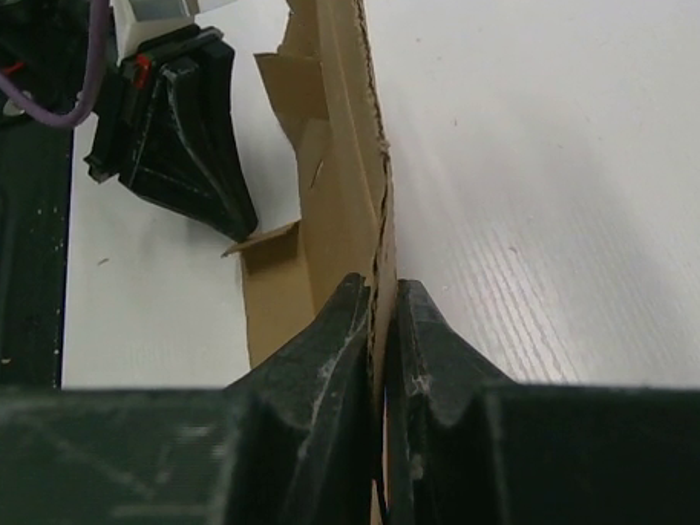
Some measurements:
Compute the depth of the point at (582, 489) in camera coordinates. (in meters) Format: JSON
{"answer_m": 0.031}
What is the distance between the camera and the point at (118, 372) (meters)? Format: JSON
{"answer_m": 0.400}
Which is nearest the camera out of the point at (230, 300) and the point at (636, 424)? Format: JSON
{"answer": "point at (636, 424)"}
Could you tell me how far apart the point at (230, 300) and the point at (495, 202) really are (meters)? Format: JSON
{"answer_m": 0.182}
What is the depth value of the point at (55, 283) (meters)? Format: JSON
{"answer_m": 0.449}
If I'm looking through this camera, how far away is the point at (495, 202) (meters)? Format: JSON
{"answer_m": 0.373}
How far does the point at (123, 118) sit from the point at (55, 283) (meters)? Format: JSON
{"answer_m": 0.160}
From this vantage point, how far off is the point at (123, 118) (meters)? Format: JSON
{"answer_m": 0.351}
